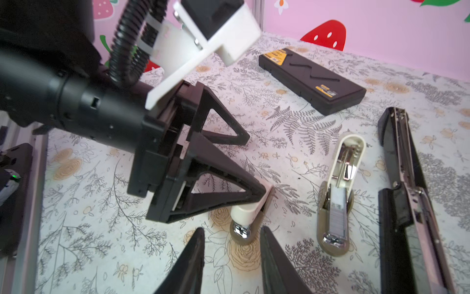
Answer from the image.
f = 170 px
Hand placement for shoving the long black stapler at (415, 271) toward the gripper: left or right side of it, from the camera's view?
right
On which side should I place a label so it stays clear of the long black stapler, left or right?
left
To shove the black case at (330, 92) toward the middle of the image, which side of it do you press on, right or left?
right
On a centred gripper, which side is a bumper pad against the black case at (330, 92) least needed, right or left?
left
